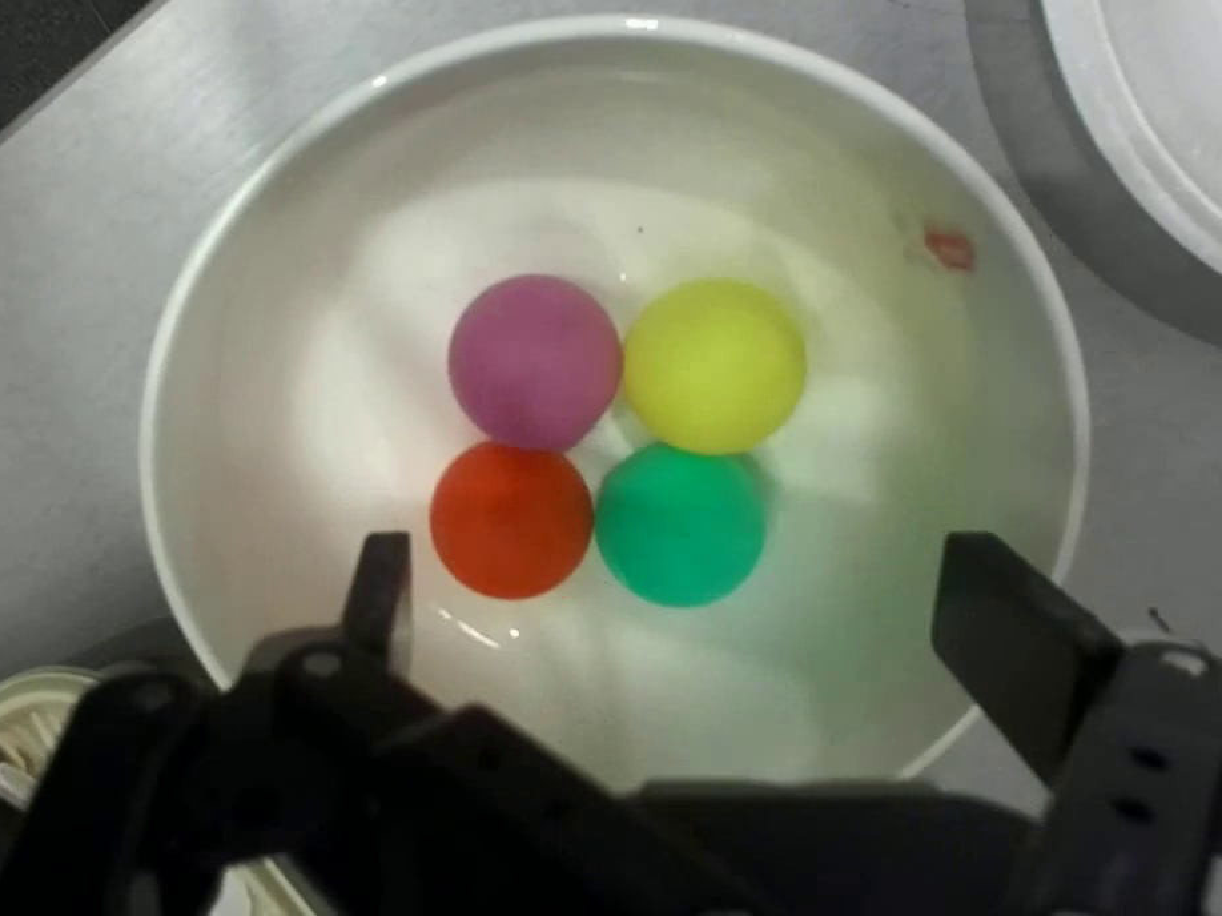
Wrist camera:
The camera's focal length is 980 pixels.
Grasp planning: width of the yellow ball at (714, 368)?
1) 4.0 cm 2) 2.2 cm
1)
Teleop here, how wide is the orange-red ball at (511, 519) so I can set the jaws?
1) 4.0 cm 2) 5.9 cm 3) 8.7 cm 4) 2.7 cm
1)
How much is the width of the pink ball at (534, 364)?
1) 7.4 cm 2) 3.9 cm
2)
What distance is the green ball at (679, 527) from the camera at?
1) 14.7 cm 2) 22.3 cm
2)
